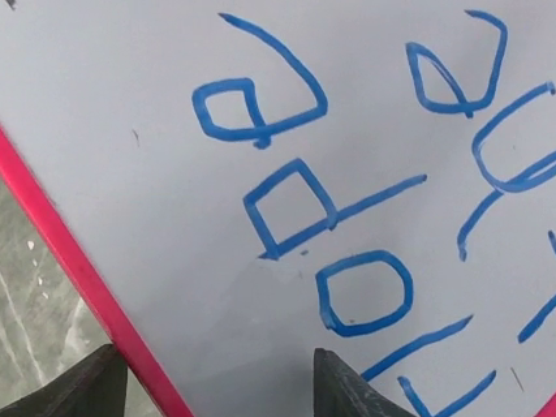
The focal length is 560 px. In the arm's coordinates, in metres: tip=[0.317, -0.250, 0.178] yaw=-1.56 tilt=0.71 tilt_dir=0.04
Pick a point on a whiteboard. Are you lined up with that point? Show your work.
Whiteboard: at (396, 171)
Where the gripper would land, going straight down: (220, 358)
Error right in the image ≈ 0.052 m
Error up in the image ≈ 0.050 m
Image right, in the arm's axes = (cos(yaw), sin(yaw)) = (cos(-1.56), sin(-1.56)) = (0.011, -1.000)
Image up, in the arm's axes = (-sin(yaw), cos(yaw)) = (1.000, 0.011)
Move = error right × image right + error up × image up = 0.052 × (0.011, -1.000) + 0.050 × (1.000, 0.011) = (0.051, -0.051) m
Target = tip + move = (0.317, -0.250) + (0.051, -0.051) = (0.368, -0.301) m
Length of the move = √(0.051² + (-0.051)²) = 0.072 m
Lined up (within 0.02 m)? 0.072 ≥ 0.02, so no
